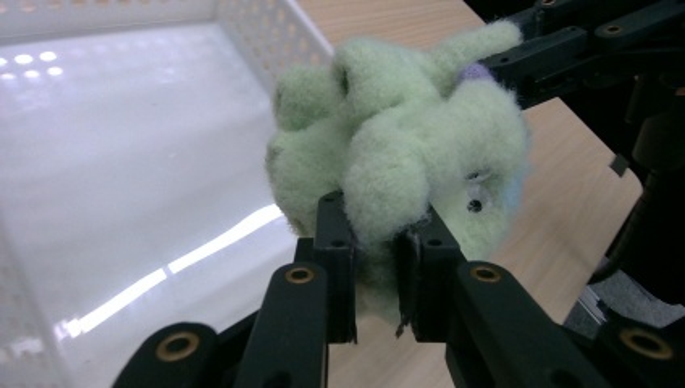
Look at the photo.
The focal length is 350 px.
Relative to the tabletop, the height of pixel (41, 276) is 0 mm.
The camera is 228 mm above the tabletop.
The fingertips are 137 mm off the tabletop.
